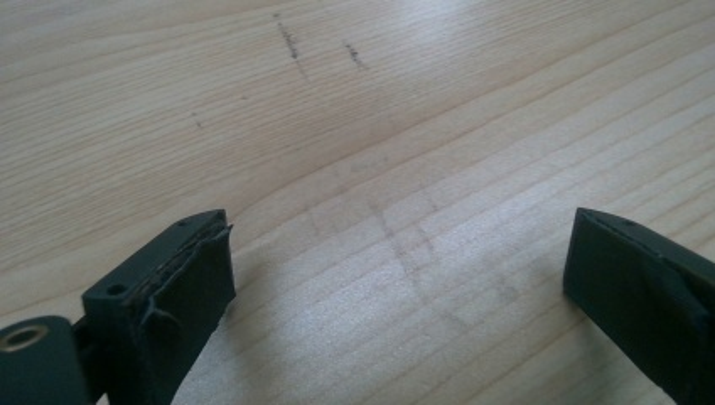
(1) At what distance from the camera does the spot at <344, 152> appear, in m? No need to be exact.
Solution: about 0.12 m
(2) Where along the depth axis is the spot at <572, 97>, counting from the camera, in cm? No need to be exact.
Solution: about 13 cm
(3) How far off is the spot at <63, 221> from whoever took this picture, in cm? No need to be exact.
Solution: about 12 cm
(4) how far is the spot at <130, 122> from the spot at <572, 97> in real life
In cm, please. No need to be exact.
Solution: about 16 cm
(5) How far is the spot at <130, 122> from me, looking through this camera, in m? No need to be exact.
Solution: about 0.13 m
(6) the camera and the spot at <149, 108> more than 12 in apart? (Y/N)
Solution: N
